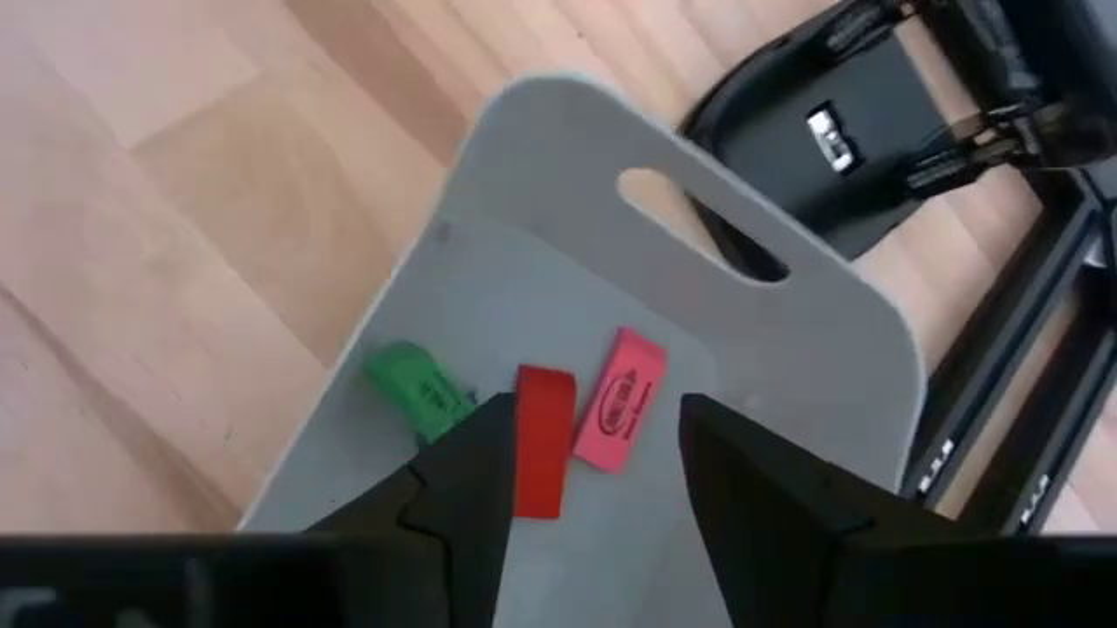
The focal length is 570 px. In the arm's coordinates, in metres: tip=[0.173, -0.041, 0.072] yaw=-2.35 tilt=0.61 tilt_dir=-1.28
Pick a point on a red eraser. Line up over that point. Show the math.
Red eraser: at (543, 440)
Going straight down, the gripper lands at: (502, 413)
Offset right in the image ~ 0.011 m
Offset up in the image ~ -0.009 m
Image right, in the arm's axes = (cos(yaw), sin(yaw)) = (cos(-2.35), sin(-2.35)) = (-0.703, -0.711)
Image up, in the arm's axes = (-sin(yaw), cos(yaw)) = (0.711, -0.703)
Move = offset right * image right + offset up * image up = 0.011 * (-0.703, -0.711) + (-0.009) * (0.711, -0.703) = (-0.014, -0.001) m
Goal = tip + move = (0.173, -0.041) + (-0.014, -0.001) = (0.159, -0.042) m
Length of the move = sqrt((-0.014)**2 + (-0.001)**2) = 0.014 m
Lined up before the move (within 0.02 m)? 0.014 < 0.02, so yes
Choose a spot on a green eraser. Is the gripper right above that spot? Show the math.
Green eraser: at (414, 388)
Going straight down, the gripper lands at: (502, 413)
Offset right in the image ~ -0.032 m
Offset up in the image ~ 0.007 m
Image right, in the arm's axes = (cos(yaw), sin(yaw)) = (cos(-2.35), sin(-2.35)) = (-0.703, -0.711)
Image up, in the arm's axes = (-sin(yaw), cos(yaw)) = (0.711, -0.703)
Move = offset right * image right + offset up * image up = -0.032 * (-0.703, -0.711) + 0.007 * (0.711, -0.703) = (0.027, 0.018) m
Goal = tip + move = (0.173, -0.041) + (0.027, 0.018) = (0.200, -0.023) m
Length of the move = sqrt(0.027**2 + 0.018**2) = 0.032 m
Lined up (within 0.02 m)? 0.032 >= 0.02, so no
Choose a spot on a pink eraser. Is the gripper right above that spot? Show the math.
Pink eraser: at (615, 403)
Going straight down, the gripper lands at: (502, 413)
Offset right in the image ~ 0.040 m
Offset up in the image ~ 0.003 m
Image right, in the arm's axes = (cos(yaw), sin(yaw)) = (cos(-2.35), sin(-2.35)) = (-0.703, -0.711)
Image up, in the arm's axes = (-sin(yaw), cos(yaw)) = (0.711, -0.703)
Move = offset right * image right + offset up * image up = 0.040 * (-0.703, -0.711) + 0.003 * (0.711, -0.703) = (-0.026, -0.031) m
Goal = tip + move = (0.173, -0.041) + (-0.026, -0.031) = (0.147, -0.072) m
Length of the move = sqrt((-0.026)**2 + (-0.031)**2) = 0.040 m
Lined up (within 0.02 m)? 0.040 >= 0.02, so no
